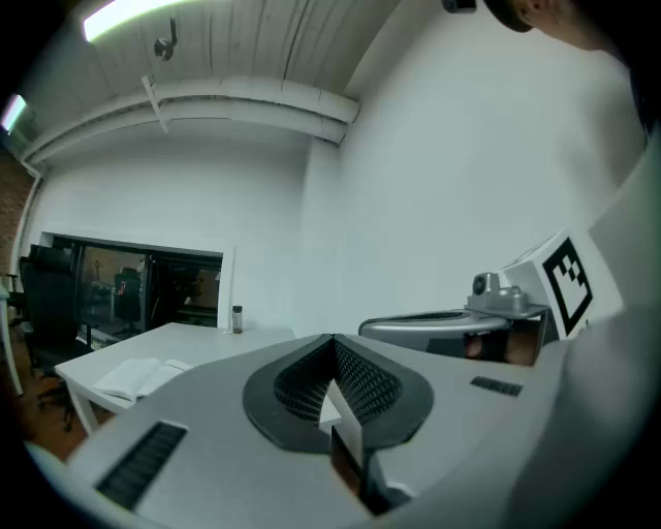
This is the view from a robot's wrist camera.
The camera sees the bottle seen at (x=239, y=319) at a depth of 99.2 cm.
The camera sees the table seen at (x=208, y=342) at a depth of 71.0 cm.
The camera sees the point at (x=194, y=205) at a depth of 107.6 cm.
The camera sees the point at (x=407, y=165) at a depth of 55.0 cm.
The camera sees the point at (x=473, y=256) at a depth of 32.7 cm.
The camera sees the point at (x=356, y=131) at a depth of 96.7 cm.
